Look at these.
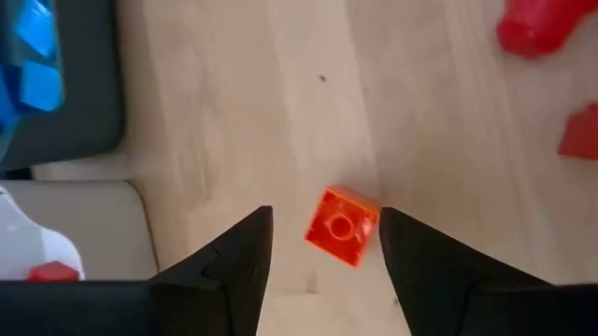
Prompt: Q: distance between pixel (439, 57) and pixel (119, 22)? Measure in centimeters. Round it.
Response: 23

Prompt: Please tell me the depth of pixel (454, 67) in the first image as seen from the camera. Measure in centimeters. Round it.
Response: 15

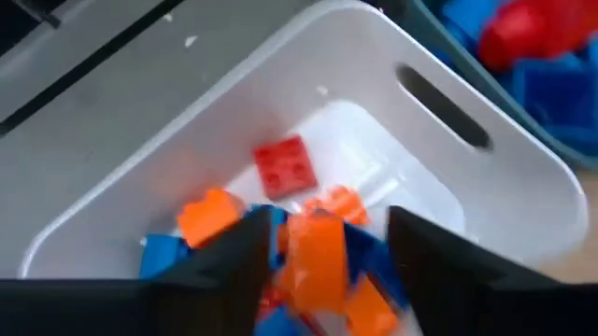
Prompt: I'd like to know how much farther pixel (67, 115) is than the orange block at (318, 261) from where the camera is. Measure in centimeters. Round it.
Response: 109

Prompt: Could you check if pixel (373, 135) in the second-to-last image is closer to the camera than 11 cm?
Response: no

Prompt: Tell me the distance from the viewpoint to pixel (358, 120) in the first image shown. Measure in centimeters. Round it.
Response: 17

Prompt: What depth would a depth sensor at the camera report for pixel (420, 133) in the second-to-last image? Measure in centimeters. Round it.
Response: 16

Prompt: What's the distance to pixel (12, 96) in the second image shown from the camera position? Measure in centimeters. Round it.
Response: 129

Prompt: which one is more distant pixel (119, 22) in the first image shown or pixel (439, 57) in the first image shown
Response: pixel (119, 22) in the first image shown

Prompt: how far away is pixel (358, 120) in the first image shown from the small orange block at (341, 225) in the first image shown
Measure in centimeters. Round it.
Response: 6

